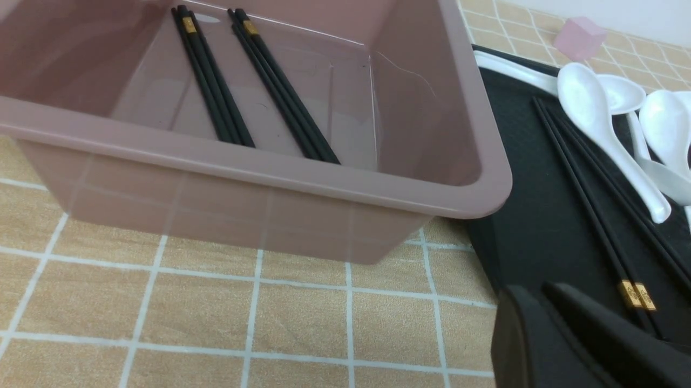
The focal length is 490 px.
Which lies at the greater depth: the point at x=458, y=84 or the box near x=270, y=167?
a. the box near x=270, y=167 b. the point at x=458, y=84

b. the point at x=458, y=84

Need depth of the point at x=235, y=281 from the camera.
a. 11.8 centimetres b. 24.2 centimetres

b. 24.2 centimetres

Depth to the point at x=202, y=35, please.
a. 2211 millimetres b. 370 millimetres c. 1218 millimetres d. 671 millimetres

b. 370 millimetres

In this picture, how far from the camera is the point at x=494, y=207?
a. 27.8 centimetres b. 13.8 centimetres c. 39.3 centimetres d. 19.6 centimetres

d. 19.6 centimetres

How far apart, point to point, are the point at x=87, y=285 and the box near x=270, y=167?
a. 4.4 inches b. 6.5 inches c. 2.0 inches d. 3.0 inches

a. 4.4 inches

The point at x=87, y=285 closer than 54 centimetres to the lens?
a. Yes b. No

a. Yes

